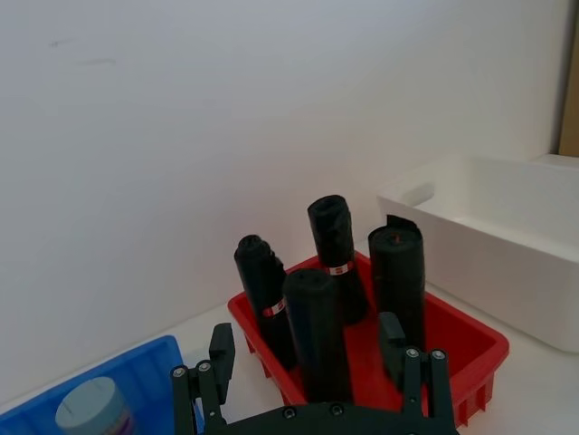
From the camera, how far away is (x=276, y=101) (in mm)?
481

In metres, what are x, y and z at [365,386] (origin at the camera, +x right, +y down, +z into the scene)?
(0.076, 0.176, 0.360)

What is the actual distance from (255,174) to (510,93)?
54.4cm

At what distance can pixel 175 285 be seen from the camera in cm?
48.9

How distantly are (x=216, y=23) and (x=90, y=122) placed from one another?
7.28 inches

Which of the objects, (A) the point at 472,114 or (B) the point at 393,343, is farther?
(A) the point at 472,114

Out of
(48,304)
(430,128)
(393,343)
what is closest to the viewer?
(393,343)

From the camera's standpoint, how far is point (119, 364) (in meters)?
0.363

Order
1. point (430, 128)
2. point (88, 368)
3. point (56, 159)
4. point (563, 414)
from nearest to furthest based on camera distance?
point (563, 414)
point (56, 159)
point (88, 368)
point (430, 128)

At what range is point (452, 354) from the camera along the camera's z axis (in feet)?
1.120

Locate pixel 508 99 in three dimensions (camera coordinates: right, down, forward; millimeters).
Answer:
(426, -222, 692)

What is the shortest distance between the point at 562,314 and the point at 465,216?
0.290 m

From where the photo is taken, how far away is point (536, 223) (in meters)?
0.503

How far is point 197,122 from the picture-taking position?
442 millimetres

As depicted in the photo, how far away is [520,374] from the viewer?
33.8 cm

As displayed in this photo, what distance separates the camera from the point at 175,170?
1.464 ft

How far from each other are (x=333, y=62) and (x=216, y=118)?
0.613 ft

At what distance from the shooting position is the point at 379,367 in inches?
14.83

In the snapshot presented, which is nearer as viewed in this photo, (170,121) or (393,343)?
(393,343)

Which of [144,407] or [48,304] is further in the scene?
[48,304]

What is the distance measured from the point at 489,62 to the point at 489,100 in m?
0.067

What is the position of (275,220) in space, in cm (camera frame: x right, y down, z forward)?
(-2.4, 1.2, 53.4)

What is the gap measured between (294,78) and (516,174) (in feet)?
1.128
